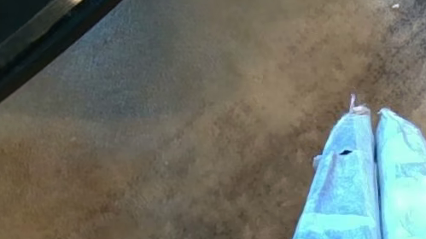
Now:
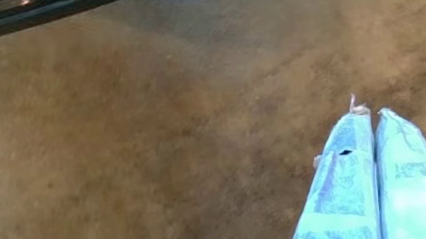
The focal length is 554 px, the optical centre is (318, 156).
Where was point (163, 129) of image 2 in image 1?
[80, 210]
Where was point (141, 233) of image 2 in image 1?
out of view
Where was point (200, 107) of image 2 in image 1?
[112, 183]
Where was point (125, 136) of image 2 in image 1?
[44, 223]
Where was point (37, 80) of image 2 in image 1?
out of view
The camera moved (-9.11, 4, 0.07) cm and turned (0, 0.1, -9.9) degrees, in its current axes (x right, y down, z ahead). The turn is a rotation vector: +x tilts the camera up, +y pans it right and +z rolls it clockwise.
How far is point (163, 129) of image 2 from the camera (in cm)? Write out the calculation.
In image 1: (80, 210)
Lens distortion: small
Corrected for the turn = (80, 210) rotated by (0, -0.1, 9.9) degrees = (73, 168)
Disparity in x = 73 − 163 = -90 px
Pixels from centre = 73 − 318 = -245 px
Depth = (focal length × move right − pixels from centre × move ahead) ÷ disparity = (554 × (-9.11) − (-245) × 0.07) ÷ (-90) = (-5046.94 − (-17.15)) ÷ (-90) = -5029.79 ÷ (-90) = 55.9 cm
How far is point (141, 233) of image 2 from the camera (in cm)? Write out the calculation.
In image 1: out of view, so can't triangulate
Estimated depth ≈ 56.3 cm
